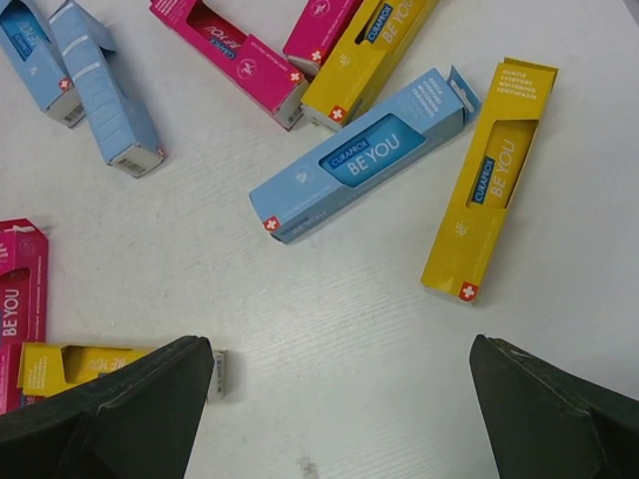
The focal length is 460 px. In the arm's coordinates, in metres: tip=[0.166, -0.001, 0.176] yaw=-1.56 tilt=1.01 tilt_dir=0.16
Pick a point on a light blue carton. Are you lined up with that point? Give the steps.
Light blue carton: pixel (403, 128)
Spot straight below the gripper: (394, 336)
Offset right in the picture ~ 0.010 m
Offset up in the picture ~ 0.142 m
Picture right, in the arm's axes = (cos(yaw), sin(yaw)) = (cos(-1.56), sin(-1.56)) = (0.011, -1.000)
Picture up, in the arm's axes = (-sin(yaw), cos(yaw)) = (1.000, 0.011)
Move = offset right * picture right + offset up * picture up = 0.010 * (0.011, -1.000) + 0.142 * (1.000, 0.011) = (0.142, -0.008) m
New position = tip + move = (0.166, -0.001) + (0.142, -0.008) = (0.308, -0.009) m
Distance to move = sqrt(0.142**2 + (-0.008)**2) = 0.142 m
Lined up (within 0.02 m)? 0.142 >= 0.02, so no
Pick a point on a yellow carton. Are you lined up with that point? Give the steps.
Yellow carton: pixel (523, 86)
Spot straight below the gripper: (394, 336)
Offset right in the picture ~ 0.088 m
Offset up in the picture ~ 0.158 m
Picture right, in the arm's axes = (cos(yaw), sin(yaw)) = (cos(-1.56), sin(-1.56)) = (0.011, -1.000)
Picture up, in the arm's axes = (-sin(yaw), cos(yaw)) = (1.000, 0.011)
Move = offset right * picture right + offset up * picture up = 0.088 * (0.011, -1.000) + 0.158 * (1.000, 0.011) = (0.159, -0.086) m
New position = tip + move = (0.166, -0.001) + (0.159, -0.086) = (0.325, -0.087) m
Distance to move = sqrt(0.159**2 + (-0.086)**2) = 0.181 m
Lined up (within 0.02 m)? 0.181 >= 0.02, so no
